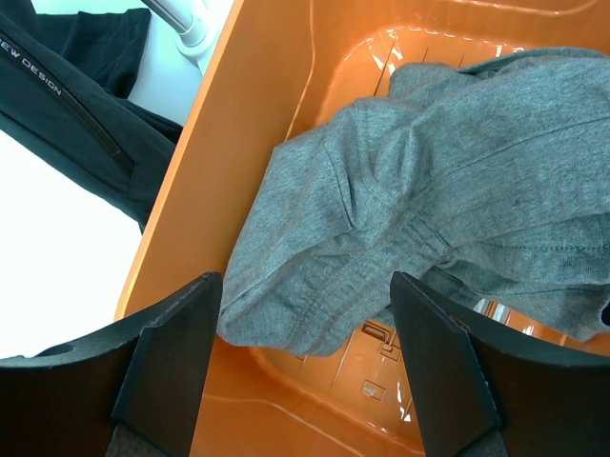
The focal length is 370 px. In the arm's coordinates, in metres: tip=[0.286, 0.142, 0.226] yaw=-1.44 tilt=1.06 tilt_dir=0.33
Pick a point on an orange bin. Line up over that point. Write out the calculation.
Orange bin: at (293, 61)
Going straight down, the gripper lands at: (371, 285)
Error right in the image ~ -0.050 m
Error up in the image ~ 0.178 m
Image right, in the arm's axes = (cos(yaw), sin(yaw)) = (cos(-1.44), sin(-1.44)) = (0.130, -0.991)
Image up, in the arm's axes = (-sin(yaw), cos(yaw)) = (0.991, 0.130)
Move = error right * image right + error up * image up = -0.050 * (0.130, -0.991) + 0.178 * (0.991, 0.130) = (0.170, 0.073) m
Target = tip + move = (0.286, 0.142) + (0.170, 0.073) = (0.456, 0.215) m
Distance to move = sqrt(0.170**2 + 0.073**2) = 0.185 m
Lined up before moving (within 0.02 m)? 0.185 >= 0.02, so no
